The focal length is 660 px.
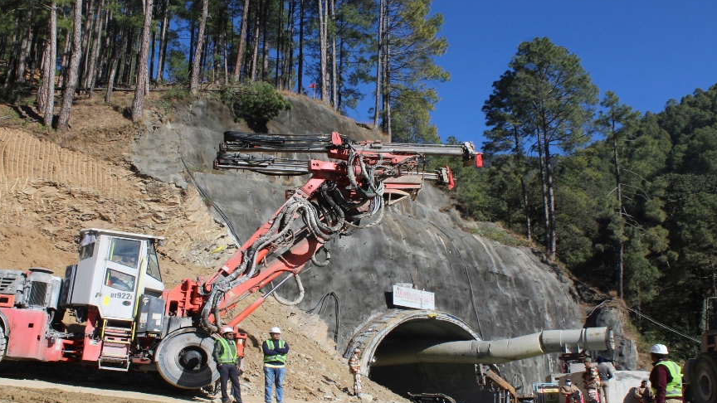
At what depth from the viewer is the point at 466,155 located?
1489cm

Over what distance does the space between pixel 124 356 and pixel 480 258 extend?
1990cm

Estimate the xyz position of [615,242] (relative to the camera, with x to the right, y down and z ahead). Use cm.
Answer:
(1637, 265, 4261)

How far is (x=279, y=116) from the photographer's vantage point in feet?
93.3

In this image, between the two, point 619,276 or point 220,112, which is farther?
point 619,276

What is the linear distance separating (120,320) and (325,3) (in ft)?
99.7

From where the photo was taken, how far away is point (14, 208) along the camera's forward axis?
1801 centimetres

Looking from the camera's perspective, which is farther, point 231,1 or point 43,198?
point 231,1

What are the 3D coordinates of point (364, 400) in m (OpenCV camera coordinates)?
(0.15, 4.85, 15.82)

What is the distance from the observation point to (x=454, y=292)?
26.6m

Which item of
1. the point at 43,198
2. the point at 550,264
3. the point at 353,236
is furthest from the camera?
the point at 550,264

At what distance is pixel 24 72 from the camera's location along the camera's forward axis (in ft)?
93.7

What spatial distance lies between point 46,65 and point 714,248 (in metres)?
38.6

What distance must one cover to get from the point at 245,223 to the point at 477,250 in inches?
485

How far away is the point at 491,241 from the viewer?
32487 mm

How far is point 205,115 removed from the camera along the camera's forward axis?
25.2 m

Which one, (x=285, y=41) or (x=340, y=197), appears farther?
(x=285, y=41)

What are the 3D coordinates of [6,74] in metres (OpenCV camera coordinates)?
(-17.34, -6.27, 31.73)

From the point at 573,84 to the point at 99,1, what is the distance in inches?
1084

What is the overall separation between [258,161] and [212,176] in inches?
315

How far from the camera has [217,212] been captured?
20.9 meters

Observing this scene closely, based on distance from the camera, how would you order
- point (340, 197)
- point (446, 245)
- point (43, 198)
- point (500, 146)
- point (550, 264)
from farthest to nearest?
1. point (500, 146)
2. point (550, 264)
3. point (446, 245)
4. point (43, 198)
5. point (340, 197)

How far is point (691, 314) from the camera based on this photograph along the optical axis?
140 feet
